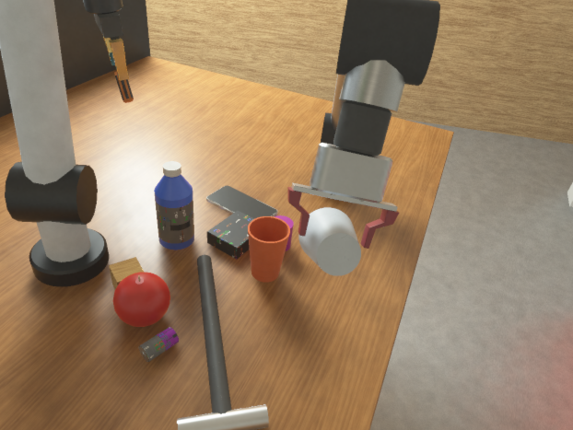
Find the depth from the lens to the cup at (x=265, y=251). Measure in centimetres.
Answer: 73.2
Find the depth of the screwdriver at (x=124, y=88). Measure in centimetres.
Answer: 100.3
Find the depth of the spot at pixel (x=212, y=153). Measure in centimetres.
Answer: 112.4
